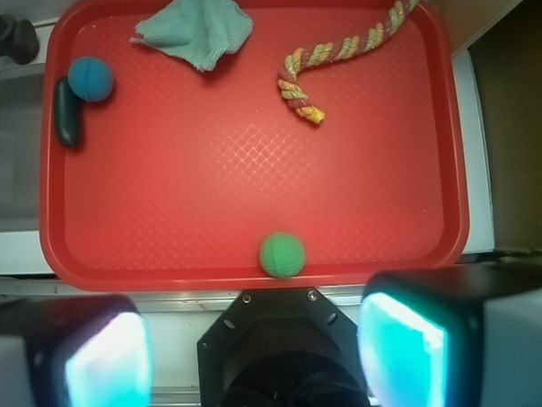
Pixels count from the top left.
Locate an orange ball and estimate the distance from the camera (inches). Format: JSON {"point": null, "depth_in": null}
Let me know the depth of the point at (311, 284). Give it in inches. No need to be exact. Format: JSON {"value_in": 11}
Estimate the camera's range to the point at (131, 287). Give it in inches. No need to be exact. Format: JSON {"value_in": 10}
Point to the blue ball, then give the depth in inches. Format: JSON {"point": [91, 77], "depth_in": 10}
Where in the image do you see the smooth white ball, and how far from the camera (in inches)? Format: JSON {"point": null, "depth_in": null}
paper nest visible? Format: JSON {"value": false}
